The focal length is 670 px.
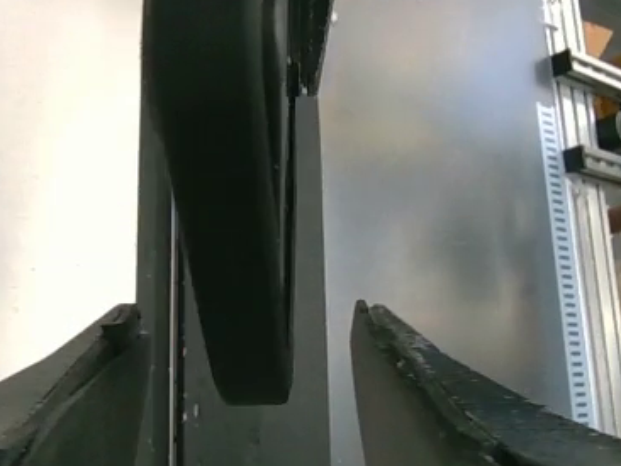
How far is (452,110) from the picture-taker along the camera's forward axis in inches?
27.40

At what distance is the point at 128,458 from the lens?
0.372 feet

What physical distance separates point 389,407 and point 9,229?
0.355 m

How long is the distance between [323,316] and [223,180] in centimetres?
46.2

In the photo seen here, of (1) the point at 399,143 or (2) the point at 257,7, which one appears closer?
(2) the point at 257,7

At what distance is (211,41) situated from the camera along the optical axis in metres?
0.077

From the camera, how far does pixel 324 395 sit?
520mm

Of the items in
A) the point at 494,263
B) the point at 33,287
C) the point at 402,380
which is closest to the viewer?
the point at 402,380

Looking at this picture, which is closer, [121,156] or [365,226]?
[121,156]

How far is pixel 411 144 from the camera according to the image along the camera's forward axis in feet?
2.122

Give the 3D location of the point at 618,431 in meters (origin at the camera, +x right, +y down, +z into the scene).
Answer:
(0.339, 0.219, 0.758)

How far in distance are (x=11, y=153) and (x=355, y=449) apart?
33.7 centimetres

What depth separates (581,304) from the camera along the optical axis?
0.764 m

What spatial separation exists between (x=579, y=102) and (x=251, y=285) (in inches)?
32.81

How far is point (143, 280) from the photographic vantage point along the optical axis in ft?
1.477

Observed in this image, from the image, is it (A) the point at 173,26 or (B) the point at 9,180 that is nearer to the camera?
(A) the point at 173,26

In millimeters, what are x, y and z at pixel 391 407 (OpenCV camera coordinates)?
(12, 27, 105)

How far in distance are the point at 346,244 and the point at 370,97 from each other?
0.149 m

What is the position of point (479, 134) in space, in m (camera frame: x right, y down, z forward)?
(0.176, -0.103, 0.716)

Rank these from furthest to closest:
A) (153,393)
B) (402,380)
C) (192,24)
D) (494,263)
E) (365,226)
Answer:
(494,263) > (365,226) > (153,393) > (402,380) > (192,24)

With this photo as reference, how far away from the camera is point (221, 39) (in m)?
0.077

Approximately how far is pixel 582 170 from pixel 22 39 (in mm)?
620

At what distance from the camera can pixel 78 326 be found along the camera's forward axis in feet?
1.356
